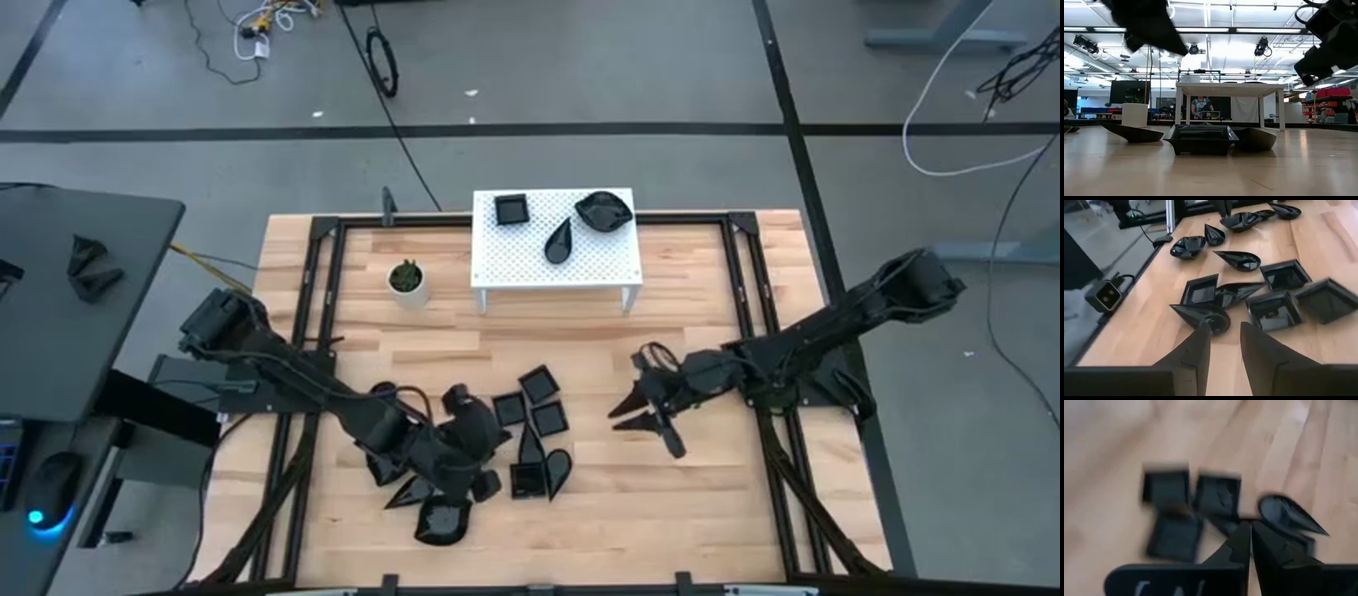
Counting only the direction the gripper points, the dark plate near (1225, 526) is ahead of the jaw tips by 9.6 cm.
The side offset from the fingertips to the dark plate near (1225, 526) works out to 2.3 cm left.
